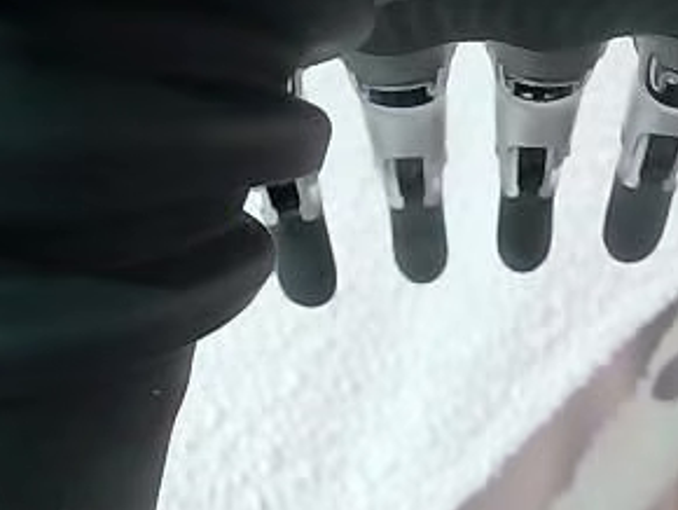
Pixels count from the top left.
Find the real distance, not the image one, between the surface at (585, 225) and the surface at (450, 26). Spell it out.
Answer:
nineteen centimetres
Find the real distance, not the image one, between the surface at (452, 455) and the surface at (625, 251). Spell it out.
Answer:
ten centimetres
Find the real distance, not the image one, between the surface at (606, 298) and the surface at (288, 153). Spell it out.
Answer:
twenty-one centimetres
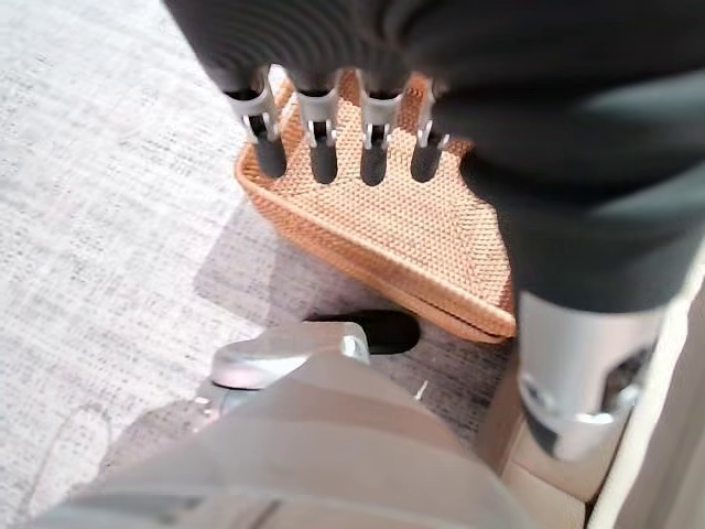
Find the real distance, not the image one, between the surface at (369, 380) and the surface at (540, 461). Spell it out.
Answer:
twenty-one centimetres
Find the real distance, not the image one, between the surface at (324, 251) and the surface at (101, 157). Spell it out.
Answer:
forty-five centimetres
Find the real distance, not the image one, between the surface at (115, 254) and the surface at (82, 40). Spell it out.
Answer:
forty-four centimetres
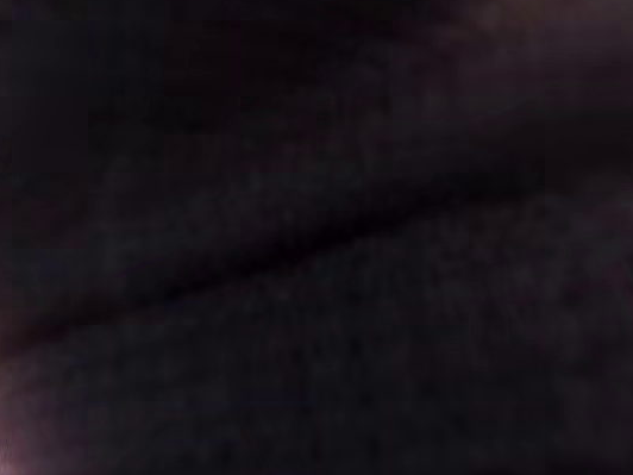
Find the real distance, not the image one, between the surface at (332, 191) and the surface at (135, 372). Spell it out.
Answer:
three centimetres
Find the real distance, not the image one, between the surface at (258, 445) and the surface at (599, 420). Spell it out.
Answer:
three centimetres
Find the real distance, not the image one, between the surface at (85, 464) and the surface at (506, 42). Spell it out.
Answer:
seven centimetres
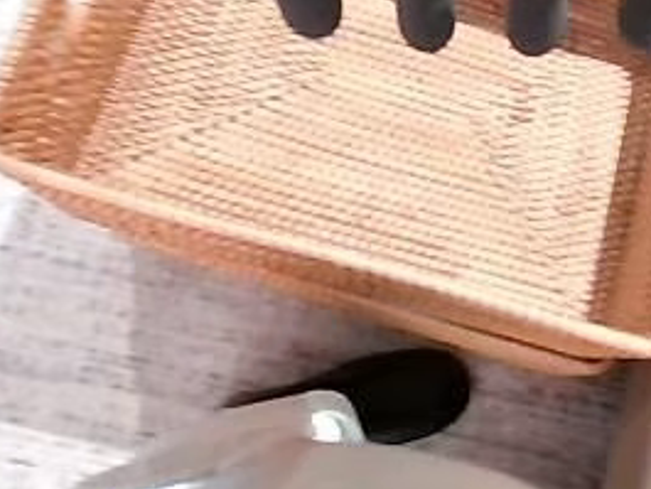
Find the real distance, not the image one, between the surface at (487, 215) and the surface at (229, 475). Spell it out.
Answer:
twenty-six centimetres
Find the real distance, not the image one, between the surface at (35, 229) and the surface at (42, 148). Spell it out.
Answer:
eighteen centimetres
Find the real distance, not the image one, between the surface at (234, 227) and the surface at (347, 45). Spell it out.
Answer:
nineteen centimetres
